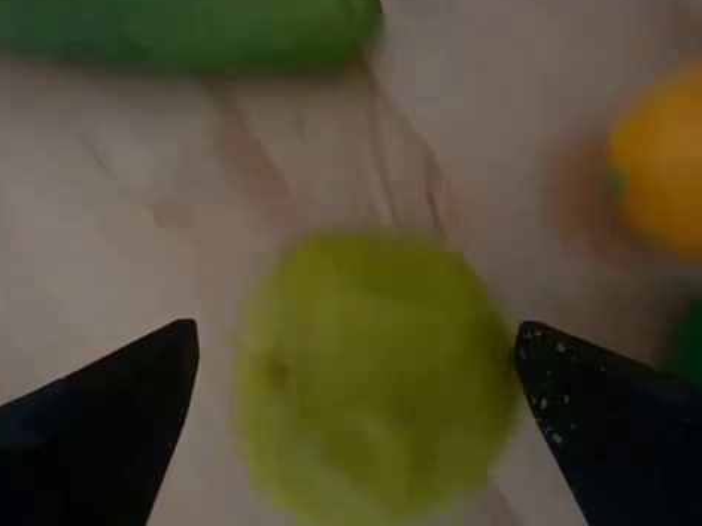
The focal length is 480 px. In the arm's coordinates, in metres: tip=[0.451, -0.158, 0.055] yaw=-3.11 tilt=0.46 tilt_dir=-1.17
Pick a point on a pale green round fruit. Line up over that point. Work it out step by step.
Pale green round fruit: pixel (368, 380)
Going straight down, the gripper lands at: (368, 345)
Gap right in the image ≈ 0.000 m
Gap up in the image ≈ -0.008 m
Image right, in the arm's axes = (cos(yaw), sin(yaw)) = (cos(-3.11), sin(-3.11)) = (-1.000, -0.032)
Image up, in the arm's axes = (-sin(yaw), cos(yaw)) = (0.032, -1.000)
Move = gap right × image right + gap up × image up = 0.000 × (-1.000, -0.032) + (-0.008) × (0.032, -1.000) = (0.000, 0.008) m
Goal = tip + move = (0.451, -0.158) + (0.000, 0.008) = (0.451, -0.150) m
Distance to move = √(0.000² + 0.008²) = 0.008 m
Lined up before moving (within 0.02 m)? 0.008 < 0.02, so yes
